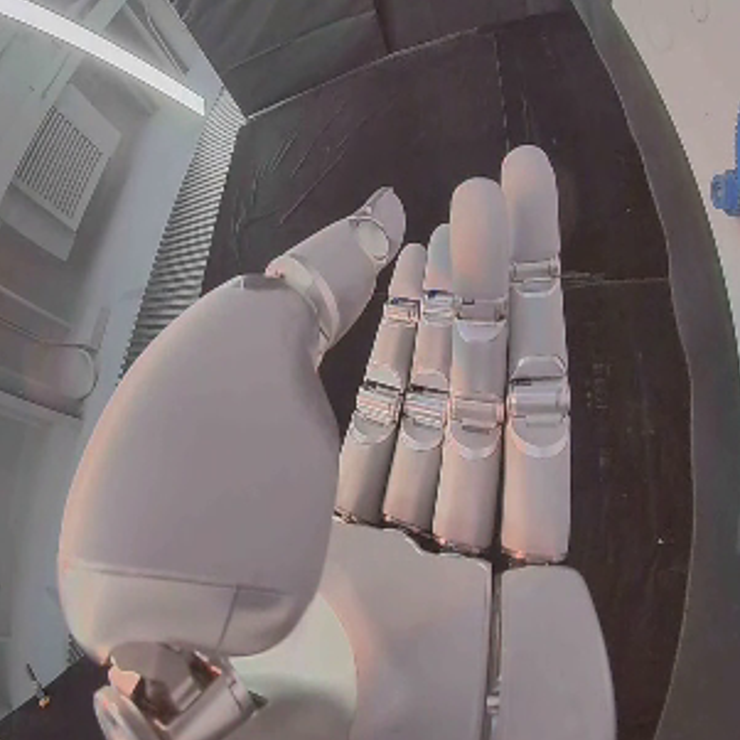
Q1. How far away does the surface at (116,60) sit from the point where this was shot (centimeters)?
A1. 98.4 cm

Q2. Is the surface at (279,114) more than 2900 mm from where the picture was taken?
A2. no

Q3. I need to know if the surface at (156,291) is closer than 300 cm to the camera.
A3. yes

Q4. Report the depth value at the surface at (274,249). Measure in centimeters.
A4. 104.8 cm

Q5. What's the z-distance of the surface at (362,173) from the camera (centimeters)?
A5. 97.4 cm

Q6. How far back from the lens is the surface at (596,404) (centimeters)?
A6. 65.4 cm

